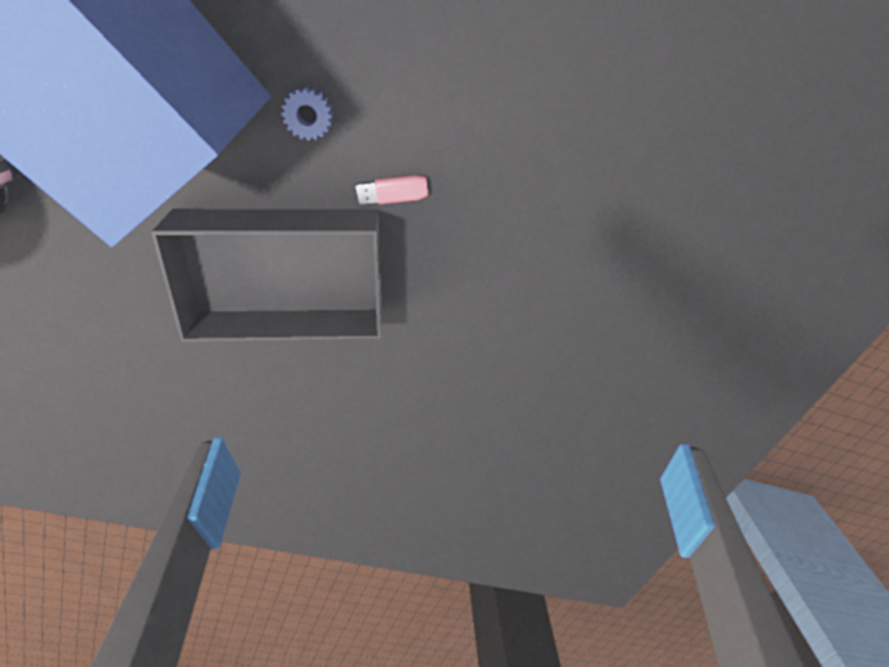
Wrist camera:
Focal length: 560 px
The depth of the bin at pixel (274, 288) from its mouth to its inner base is 0.034 metres.
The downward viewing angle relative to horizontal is 56 degrees.
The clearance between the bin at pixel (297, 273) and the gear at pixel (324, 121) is 0.045 metres.
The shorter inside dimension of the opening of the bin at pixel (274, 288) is 0.072 metres.
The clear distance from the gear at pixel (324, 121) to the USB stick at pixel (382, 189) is 0.035 metres.
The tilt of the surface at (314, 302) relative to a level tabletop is 1 degree.
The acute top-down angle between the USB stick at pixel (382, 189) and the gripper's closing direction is 5 degrees.
